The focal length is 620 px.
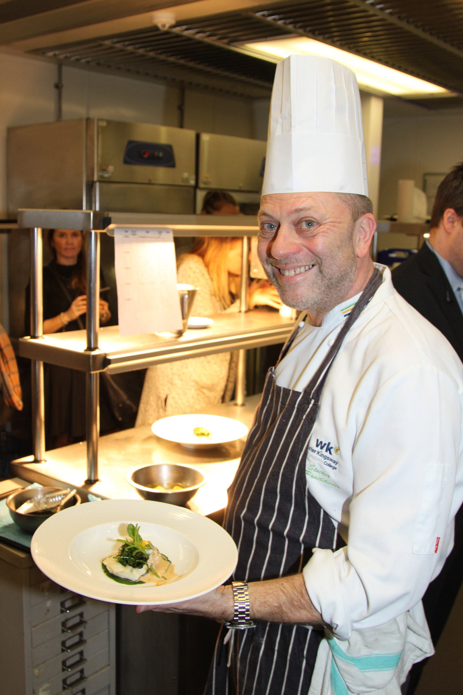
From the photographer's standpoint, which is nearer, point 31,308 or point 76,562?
point 76,562

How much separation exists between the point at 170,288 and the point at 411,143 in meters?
3.61

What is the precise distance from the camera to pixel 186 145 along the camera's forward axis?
3.24 m

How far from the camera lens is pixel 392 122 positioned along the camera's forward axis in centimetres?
468

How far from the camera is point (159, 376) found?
2424mm

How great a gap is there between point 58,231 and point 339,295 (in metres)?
2.04

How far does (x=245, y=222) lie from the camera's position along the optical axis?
1.88 metres

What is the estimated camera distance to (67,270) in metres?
2.92

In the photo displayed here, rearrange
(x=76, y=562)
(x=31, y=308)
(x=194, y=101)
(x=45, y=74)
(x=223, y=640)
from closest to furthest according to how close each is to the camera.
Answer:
(x=76, y=562) < (x=223, y=640) < (x=31, y=308) < (x=45, y=74) < (x=194, y=101)

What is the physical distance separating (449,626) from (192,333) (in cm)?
173

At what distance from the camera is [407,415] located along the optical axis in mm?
916

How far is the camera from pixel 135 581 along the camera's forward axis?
104 cm

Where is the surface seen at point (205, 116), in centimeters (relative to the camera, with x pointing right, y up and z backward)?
(-18, 159, -427)

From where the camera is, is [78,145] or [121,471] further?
[78,145]

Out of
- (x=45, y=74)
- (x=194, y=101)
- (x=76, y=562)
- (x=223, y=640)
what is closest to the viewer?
(x=76, y=562)

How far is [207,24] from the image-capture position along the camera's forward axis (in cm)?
233

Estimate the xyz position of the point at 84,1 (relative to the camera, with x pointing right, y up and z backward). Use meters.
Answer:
(-0.48, 1.13, -2.03)

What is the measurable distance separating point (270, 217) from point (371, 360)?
323 millimetres

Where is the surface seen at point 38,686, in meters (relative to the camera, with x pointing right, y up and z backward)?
(-0.44, -0.77, -1.41)

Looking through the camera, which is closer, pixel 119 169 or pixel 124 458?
pixel 124 458

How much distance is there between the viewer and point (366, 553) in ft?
3.02

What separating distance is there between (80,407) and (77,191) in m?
0.98

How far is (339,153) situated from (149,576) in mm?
822
